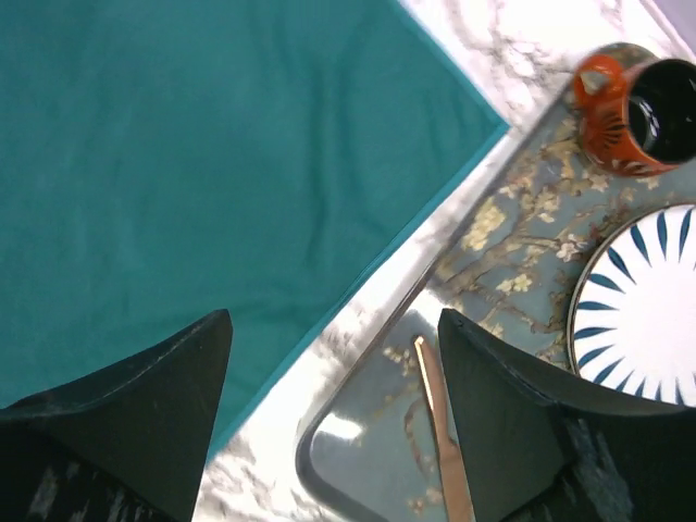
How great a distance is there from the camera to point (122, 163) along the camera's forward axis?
1.054 ft

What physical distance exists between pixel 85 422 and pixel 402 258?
29.6cm

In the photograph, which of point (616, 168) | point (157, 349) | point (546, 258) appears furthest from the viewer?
point (546, 258)

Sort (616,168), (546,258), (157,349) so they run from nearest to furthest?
(157,349) < (616,168) < (546,258)

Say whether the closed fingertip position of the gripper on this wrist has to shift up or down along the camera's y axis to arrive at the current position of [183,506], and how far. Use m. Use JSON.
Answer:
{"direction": "down", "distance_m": 0.041}

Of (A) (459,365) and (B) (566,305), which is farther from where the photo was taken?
(B) (566,305)

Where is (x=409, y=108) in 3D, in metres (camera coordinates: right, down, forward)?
(0.046, -0.122, 0.336)

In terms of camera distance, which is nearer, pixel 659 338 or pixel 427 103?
pixel 427 103

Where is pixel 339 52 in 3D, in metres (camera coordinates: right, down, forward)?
(-0.009, -0.162, 0.327)

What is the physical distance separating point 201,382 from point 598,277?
33.5 centimetres

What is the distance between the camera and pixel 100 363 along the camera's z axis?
0.336 meters

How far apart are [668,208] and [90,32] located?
1.534 ft

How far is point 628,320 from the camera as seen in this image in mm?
357

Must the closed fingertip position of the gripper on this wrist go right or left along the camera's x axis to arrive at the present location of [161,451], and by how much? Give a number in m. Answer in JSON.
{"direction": "left", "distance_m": 0.036}

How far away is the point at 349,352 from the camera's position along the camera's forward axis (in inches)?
13.96

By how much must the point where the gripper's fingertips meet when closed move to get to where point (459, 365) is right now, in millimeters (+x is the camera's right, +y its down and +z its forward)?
(37, 10, -26)

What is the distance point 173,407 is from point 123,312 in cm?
27.1

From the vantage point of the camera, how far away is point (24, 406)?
7.1cm

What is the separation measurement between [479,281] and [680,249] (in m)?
0.173

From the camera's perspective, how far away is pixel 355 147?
33.6 centimetres

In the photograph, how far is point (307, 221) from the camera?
33.9 centimetres

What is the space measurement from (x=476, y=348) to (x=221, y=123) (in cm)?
28.6

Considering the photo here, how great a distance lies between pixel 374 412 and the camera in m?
0.356

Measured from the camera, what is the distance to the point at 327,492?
363mm

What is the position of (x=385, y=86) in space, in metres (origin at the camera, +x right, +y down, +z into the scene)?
(0.027, -0.138, 0.333)

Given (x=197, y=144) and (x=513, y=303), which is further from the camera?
(x=513, y=303)

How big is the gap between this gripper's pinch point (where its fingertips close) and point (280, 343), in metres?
0.210
